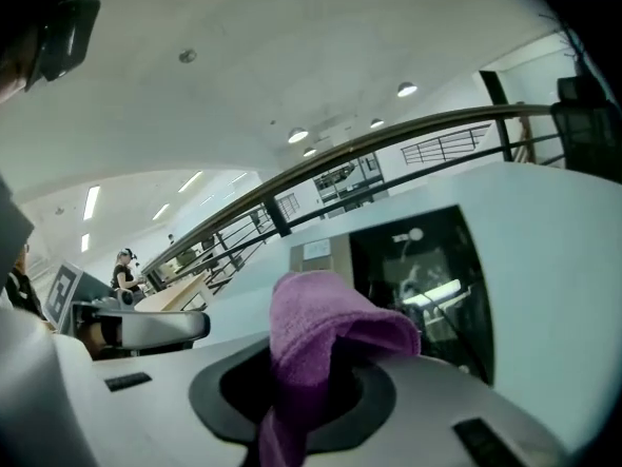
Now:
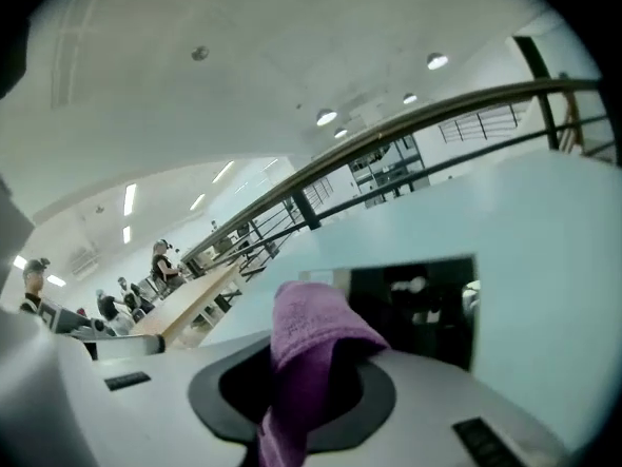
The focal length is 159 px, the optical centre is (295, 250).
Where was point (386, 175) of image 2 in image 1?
[350, 192]
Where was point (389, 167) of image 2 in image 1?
[353, 186]
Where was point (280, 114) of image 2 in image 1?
[254, 129]
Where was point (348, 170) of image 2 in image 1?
[314, 187]
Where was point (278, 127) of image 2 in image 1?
[250, 141]
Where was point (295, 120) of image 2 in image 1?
[267, 136]
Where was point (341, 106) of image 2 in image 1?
[312, 127]
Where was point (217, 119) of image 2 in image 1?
[191, 127]
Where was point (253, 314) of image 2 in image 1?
[225, 320]
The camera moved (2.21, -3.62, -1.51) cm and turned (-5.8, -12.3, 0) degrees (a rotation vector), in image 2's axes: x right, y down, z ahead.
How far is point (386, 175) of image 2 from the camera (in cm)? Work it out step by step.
In image 1: (350, 192)
Lens distortion: too large to triangulate
Depth by eye ≈ 514.7 cm
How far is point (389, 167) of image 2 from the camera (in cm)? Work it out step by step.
In image 1: (353, 186)
Lens distortion: too large to triangulate
Depth by eye ≈ 513.9 cm
